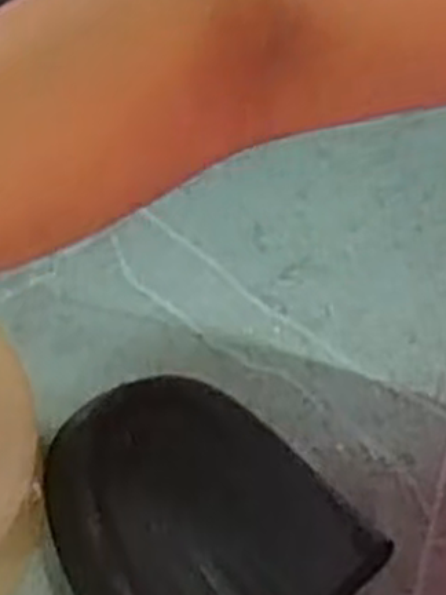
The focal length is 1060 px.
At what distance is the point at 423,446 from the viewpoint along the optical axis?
16.42 inches

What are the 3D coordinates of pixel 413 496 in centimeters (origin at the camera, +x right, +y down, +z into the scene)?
(6.8, 7.1, 40.4)

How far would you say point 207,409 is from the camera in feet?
1.286

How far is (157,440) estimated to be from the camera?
0.383 meters

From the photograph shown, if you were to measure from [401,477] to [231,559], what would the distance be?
8.1cm

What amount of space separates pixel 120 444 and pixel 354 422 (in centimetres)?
9.5

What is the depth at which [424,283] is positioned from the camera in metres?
0.462

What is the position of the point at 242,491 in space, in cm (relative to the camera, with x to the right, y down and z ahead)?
(0.6, 6.6, 37.6)

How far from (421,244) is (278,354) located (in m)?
0.090

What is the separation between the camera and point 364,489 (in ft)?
1.322

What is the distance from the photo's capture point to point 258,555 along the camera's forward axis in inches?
14.25

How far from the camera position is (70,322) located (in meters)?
0.430

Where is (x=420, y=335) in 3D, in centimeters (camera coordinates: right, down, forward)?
(7.9, 1.5, 44.4)

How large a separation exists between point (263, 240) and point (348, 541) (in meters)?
0.147

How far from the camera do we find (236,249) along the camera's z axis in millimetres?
459

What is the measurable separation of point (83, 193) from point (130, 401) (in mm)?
119

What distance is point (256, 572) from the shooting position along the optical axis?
1.177 ft
